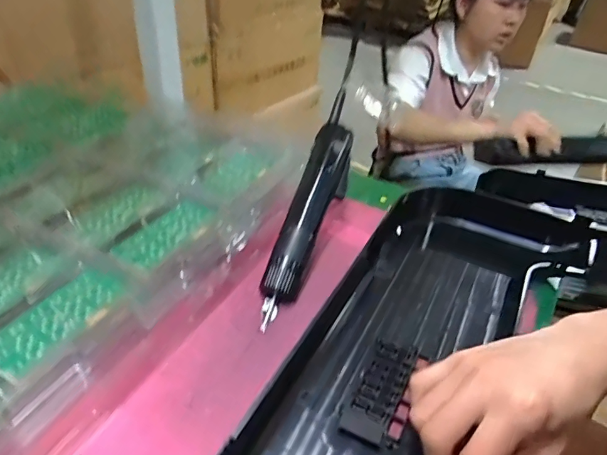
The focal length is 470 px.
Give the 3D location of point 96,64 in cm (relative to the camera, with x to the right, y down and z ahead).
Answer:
(-45.1, -35.4, 103.0)

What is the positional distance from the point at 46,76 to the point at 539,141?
0.99 meters

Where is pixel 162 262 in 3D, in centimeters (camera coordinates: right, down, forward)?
(-11.4, 2.9, 38.1)

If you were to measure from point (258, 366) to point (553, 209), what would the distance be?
73.4 centimetres

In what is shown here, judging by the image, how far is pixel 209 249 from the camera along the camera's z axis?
1.350 ft

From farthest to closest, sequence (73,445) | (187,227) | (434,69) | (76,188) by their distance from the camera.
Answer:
(434,69) → (76,188) → (187,227) → (73,445)

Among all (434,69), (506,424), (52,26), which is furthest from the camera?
(434,69)

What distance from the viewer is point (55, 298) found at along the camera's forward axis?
0.35 meters

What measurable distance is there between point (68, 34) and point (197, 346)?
0.89m

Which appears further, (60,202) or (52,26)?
(52,26)

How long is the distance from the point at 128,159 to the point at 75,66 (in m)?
0.64

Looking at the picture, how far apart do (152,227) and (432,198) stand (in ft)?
0.96

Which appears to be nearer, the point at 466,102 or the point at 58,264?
the point at 58,264

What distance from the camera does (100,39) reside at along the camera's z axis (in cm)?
100.7

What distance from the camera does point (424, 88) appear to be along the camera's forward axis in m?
1.13

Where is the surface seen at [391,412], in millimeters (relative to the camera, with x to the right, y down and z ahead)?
(61, 129, 330)

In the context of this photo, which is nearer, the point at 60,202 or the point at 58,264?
the point at 58,264

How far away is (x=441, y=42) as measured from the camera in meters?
1.23

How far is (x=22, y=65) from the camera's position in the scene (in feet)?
3.20

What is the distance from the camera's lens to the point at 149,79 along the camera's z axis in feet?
2.21

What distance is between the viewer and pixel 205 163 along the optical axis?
522mm

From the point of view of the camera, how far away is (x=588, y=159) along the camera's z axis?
750 mm

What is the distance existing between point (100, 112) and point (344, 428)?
1.601 feet
